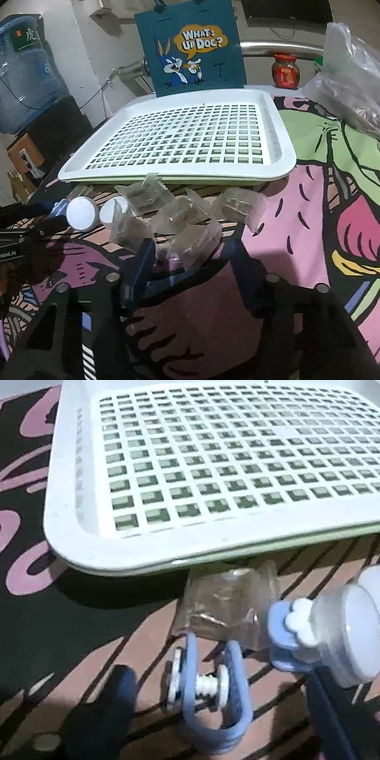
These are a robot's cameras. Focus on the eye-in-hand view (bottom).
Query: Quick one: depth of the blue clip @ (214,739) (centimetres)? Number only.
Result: 10.2
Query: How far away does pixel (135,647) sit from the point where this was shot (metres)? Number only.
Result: 0.143
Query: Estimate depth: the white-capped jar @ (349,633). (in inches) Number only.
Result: 4.4
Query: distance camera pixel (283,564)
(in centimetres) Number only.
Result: 17.4
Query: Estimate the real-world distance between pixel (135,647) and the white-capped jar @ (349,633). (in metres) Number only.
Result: 0.082
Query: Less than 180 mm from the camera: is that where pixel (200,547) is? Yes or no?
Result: Yes
